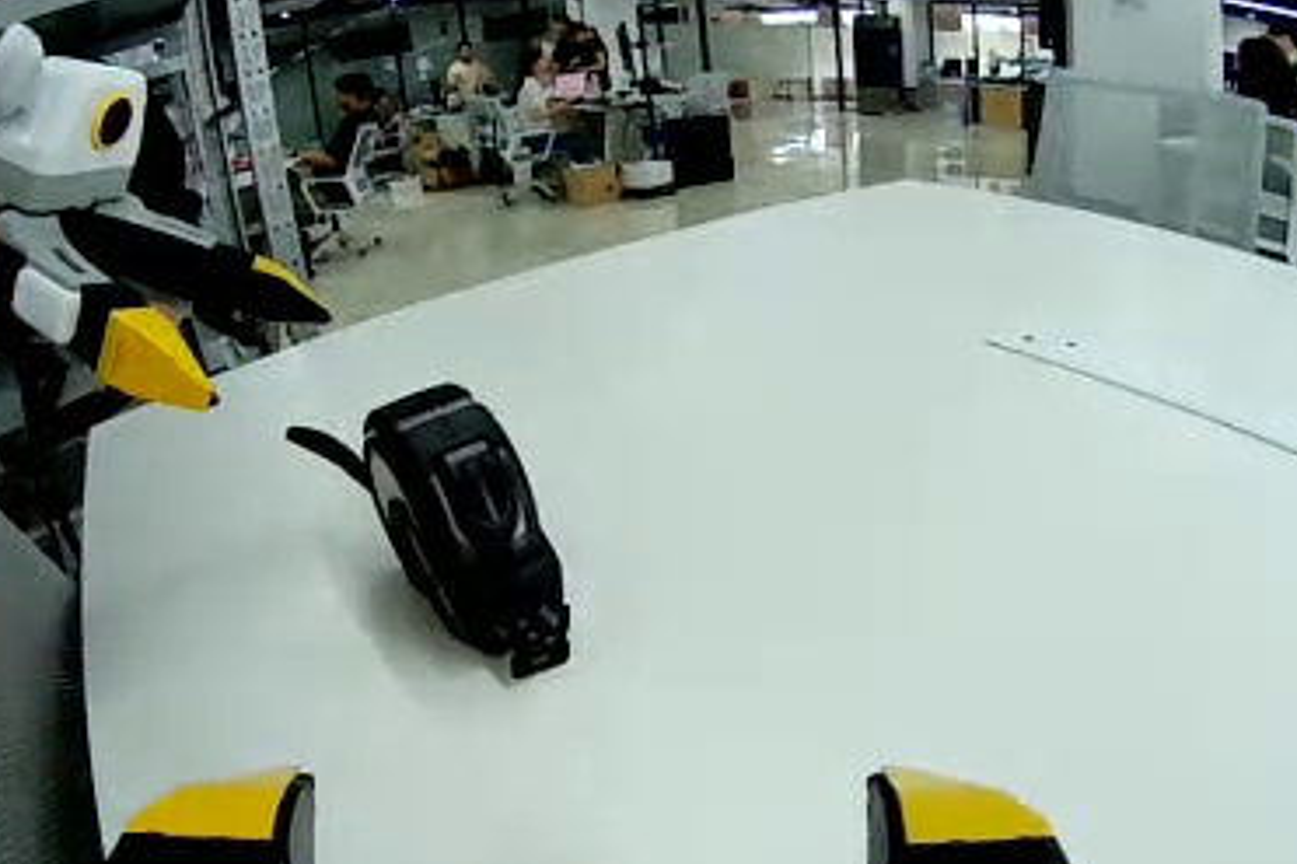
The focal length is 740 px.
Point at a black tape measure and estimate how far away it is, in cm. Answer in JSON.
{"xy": [442, 466], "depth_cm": 25.6}
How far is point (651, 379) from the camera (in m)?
0.469
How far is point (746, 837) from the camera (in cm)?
18.5
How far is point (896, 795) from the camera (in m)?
0.089
